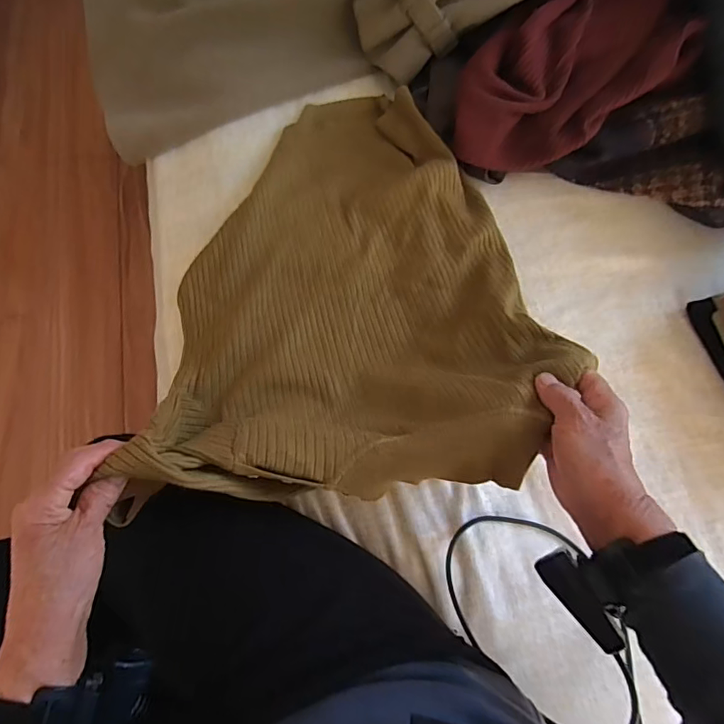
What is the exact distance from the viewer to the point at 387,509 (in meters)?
0.540

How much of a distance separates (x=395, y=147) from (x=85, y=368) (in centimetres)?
82.3

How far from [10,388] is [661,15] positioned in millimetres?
1295

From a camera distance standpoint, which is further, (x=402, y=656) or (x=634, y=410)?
(x=634, y=410)

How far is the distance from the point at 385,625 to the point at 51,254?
1111 millimetres

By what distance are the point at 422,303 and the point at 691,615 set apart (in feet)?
1.139

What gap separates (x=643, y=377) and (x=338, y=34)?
23.57 inches

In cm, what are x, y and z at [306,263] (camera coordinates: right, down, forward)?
(-6.9, -12.0, 56.9)

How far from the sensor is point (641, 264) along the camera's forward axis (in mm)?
641

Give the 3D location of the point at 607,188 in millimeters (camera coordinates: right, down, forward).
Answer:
(314, -229, 643)

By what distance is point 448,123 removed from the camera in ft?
1.965

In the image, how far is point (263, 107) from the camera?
0.634 m

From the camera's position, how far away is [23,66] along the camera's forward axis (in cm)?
112.4

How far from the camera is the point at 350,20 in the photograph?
2.067 ft

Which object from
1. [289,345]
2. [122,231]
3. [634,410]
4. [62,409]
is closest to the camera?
[289,345]

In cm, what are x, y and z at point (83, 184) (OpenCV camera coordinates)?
(-70.8, -44.8, 110.7)

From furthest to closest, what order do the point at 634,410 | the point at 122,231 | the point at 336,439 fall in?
the point at 122,231 > the point at 634,410 > the point at 336,439

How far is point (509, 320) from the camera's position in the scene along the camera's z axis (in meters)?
0.530

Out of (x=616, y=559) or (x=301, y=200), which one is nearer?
(x=616, y=559)

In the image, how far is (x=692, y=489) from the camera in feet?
1.931

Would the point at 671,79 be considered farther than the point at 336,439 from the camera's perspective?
Yes

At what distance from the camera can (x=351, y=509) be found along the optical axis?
1.773ft

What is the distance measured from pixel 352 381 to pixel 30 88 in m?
1.278
